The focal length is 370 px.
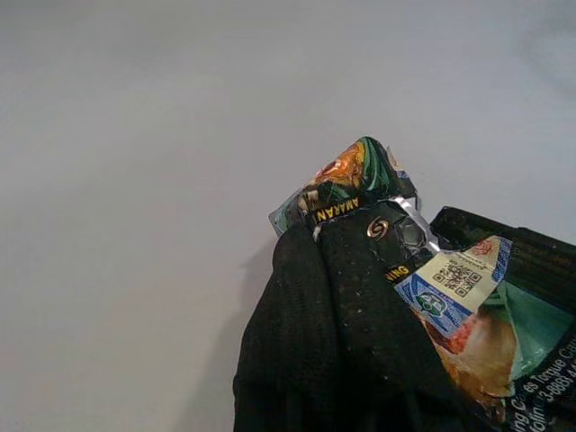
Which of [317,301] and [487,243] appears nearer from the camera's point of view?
[317,301]

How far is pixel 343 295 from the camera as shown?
0.065 m

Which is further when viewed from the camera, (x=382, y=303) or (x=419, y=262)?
(x=419, y=262)

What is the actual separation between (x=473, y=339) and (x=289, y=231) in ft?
0.172

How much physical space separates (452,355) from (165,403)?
3.37 inches

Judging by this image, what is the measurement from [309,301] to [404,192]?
6.5 centimetres

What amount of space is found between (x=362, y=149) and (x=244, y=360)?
7.5 cm

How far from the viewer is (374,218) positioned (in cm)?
10.8

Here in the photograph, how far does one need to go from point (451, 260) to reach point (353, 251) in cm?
4.1

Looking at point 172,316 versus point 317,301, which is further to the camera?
point 172,316

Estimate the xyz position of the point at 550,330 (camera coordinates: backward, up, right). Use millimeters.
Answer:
(-87, -27, 62)

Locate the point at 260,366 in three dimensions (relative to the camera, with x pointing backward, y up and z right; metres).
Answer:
(-0.059, -0.024, -0.005)

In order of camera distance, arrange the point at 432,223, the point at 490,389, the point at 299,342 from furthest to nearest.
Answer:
the point at 432,223
the point at 490,389
the point at 299,342

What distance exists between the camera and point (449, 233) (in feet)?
0.362

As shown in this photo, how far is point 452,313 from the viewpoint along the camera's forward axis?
0.309 ft

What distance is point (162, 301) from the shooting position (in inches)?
5.44

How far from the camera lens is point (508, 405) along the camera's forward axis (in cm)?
8.1

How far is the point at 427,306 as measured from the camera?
9.6cm

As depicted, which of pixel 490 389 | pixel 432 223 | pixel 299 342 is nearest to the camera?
pixel 299 342

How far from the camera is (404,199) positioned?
11.4 centimetres

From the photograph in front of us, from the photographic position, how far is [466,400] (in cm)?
8.1

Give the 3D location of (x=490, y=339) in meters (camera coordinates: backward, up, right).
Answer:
(-0.089, -0.030, 0.049)

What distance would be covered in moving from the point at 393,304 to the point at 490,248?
0.182 ft
